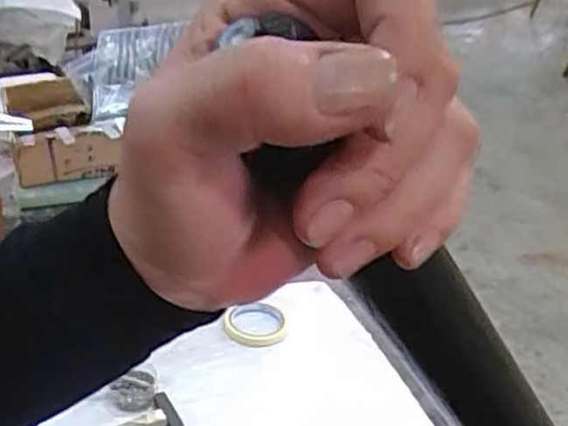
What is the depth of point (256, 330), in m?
0.98
